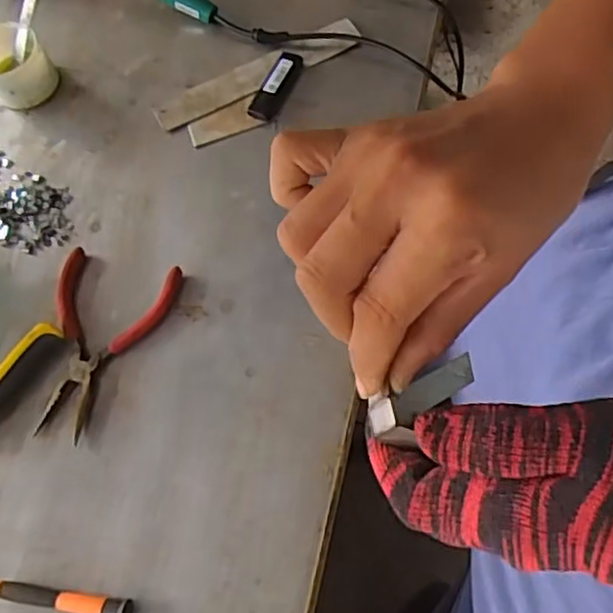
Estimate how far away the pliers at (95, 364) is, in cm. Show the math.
Opposite edges: (74, 250), (42, 430)
Physical span parallel to the image plane ≈ 14.5 cm
Span in the image = √((74 - 42)² + (430 - 250)²) = 183 px
Focal length ≈ 660 px
Distance from the camera = focal length × physical span / span in the image = 660 × 14.5 / 183 = 52.3 cm
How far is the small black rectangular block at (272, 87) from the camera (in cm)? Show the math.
Opposite edges: (296, 54), (256, 120)
Physical span parallel to the image plane ≈ 7.5 cm
Span in the image = √((296 - 256)² + (120 - 54)²) = 77 px
Distance from the camera = focal length × physical span / span in the image = 660 × 7.5 / 77 = 64.3 cm
